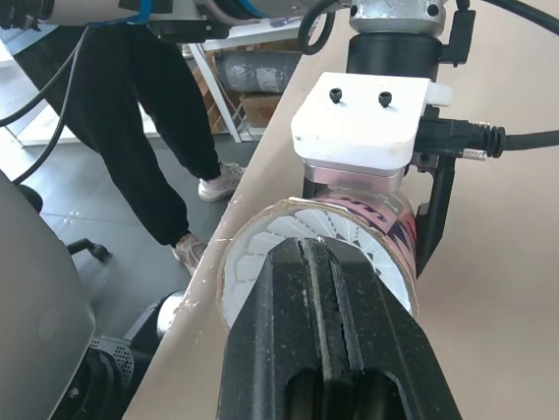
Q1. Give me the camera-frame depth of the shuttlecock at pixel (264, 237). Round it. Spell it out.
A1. Fourteen centimetres.

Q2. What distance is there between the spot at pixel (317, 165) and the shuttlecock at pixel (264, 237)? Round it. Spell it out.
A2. Four centimetres.

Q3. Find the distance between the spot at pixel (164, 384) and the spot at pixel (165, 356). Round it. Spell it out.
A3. Two centimetres.

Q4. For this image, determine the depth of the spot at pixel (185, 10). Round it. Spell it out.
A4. Twenty-seven centimetres.

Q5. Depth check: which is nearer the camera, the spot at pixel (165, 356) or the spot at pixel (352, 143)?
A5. The spot at pixel (352, 143).

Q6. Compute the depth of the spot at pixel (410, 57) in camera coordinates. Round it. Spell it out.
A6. Eighteen centimetres.

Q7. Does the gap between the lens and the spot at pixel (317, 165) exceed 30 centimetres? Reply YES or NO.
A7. NO.

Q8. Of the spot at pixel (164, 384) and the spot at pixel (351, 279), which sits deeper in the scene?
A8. The spot at pixel (164, 384).

